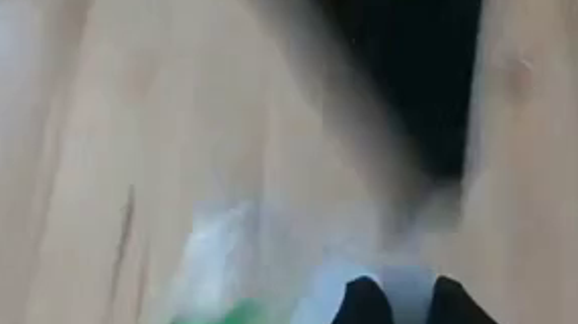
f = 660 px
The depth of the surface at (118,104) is 29.8 centimetres.
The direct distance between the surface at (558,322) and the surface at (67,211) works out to 19.5 centimetres.
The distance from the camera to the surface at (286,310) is 23.5 centimetres.
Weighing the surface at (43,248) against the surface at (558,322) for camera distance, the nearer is the surface at (558,322).
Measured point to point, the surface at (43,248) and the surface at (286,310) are 10.5 centimetres apart.
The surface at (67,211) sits 27.7 centimetres from the camera.
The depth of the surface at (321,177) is 25.8 centimetres.
